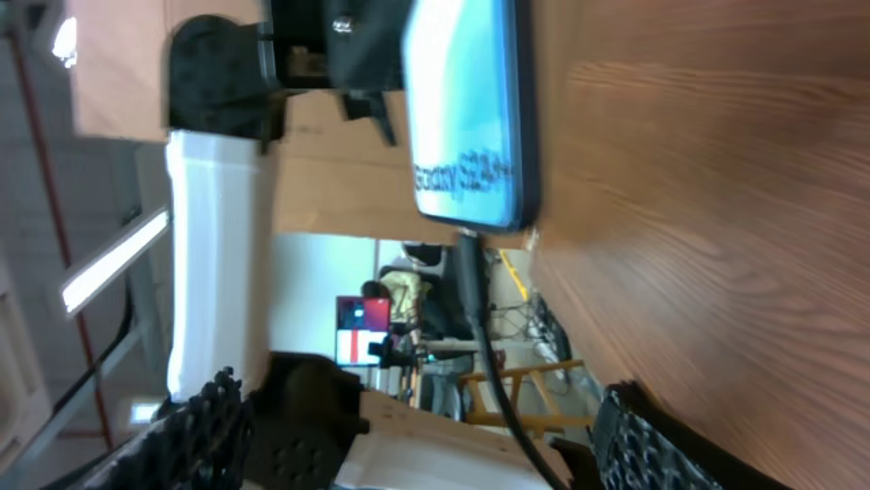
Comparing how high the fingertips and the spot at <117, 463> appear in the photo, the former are higher.
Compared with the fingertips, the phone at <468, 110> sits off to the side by 0.3 in right.
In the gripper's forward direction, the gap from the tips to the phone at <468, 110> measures 1.3 in.
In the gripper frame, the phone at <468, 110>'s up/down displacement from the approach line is 2.2 in up.
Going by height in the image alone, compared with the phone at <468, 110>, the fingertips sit lower.
